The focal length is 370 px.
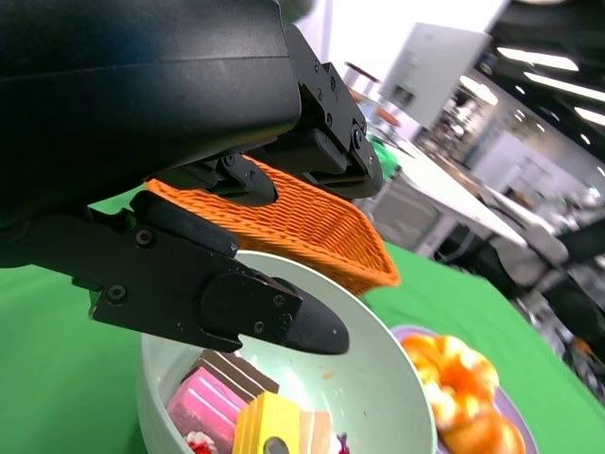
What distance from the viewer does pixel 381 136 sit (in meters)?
1.20

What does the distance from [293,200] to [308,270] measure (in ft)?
0.71

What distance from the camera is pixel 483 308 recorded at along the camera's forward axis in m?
0.71

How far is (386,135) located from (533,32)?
472.4cm

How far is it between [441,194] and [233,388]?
3.965ft

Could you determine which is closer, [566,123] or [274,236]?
[274,236]

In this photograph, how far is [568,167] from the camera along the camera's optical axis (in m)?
4.80

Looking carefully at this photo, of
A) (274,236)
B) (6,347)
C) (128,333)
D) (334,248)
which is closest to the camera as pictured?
(6,347)

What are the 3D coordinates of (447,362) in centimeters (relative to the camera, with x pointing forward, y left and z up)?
(38.1, -14.3, -14.0)

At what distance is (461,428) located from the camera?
345mm

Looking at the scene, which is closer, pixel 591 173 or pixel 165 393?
pixel 165 393

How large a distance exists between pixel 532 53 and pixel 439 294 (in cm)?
547.4

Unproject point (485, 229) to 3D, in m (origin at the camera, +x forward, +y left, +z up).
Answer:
(1.303, -0.623, -0.007)

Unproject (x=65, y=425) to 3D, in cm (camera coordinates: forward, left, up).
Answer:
(22.3, 14.8, -12.1)

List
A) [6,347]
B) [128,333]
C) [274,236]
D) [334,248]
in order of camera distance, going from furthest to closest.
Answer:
[334,248]
[274,236]
[128,333]
[6,347]

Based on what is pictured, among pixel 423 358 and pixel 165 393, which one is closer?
pixel 165 393

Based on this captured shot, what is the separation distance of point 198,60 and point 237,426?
0.738 ft

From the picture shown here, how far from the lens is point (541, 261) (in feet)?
5.69

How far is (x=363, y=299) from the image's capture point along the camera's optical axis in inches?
20.14

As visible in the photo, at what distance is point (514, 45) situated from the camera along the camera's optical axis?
4.84 metres

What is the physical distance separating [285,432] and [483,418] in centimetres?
23.2

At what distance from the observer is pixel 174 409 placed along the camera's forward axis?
8.98 inches

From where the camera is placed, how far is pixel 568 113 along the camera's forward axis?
16.147ft
